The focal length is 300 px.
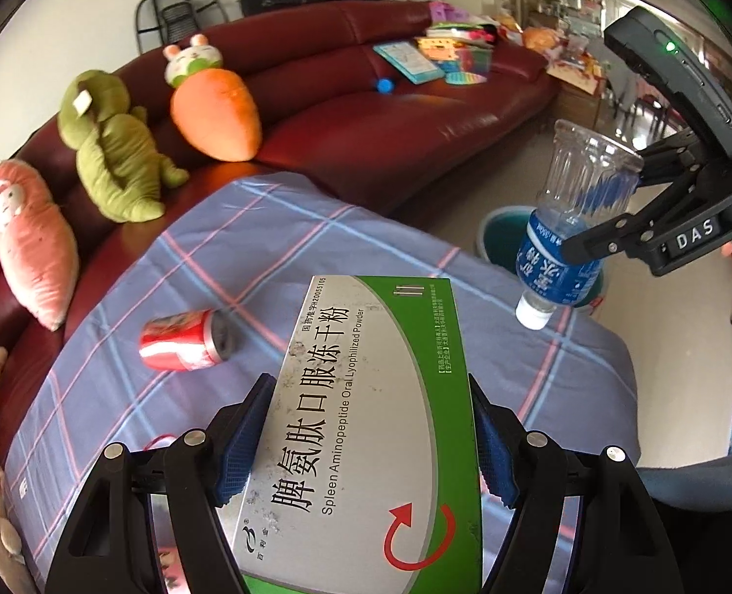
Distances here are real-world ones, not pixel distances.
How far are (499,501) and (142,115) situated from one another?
1088 mm

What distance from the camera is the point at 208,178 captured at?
2.202 feet

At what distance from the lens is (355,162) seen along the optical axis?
635 millimetres

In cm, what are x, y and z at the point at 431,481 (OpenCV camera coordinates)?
(1.9, 5.3, 7.3)

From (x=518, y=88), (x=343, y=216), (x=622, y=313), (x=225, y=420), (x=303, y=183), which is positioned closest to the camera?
(x=225, y=420)

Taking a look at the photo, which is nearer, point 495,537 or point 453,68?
point 495,537

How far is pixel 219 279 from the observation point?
352mm

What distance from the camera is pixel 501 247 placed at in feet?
1.631

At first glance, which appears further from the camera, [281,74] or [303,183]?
[281,74]

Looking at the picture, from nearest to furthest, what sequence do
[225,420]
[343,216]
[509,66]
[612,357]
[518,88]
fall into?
[225,420] → [612,357] → [343,216] → [518,88] → [509,66]

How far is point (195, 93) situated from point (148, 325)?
2.397 ft

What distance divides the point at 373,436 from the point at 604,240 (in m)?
0.149

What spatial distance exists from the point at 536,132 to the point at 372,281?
163.8 cm

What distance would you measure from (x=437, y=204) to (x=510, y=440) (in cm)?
86.2

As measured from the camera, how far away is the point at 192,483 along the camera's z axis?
0.050 m

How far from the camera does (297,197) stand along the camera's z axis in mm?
434

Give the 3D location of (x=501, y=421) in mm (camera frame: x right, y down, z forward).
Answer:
(41, 37, 77)

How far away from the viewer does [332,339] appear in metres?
0.119

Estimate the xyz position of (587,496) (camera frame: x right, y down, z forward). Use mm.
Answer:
(62, 55, 52)

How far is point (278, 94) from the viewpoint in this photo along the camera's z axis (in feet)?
2.709

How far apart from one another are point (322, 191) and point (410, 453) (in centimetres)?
58.5

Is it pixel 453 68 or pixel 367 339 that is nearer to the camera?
pixel 367 339

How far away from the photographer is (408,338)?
116 millimetres
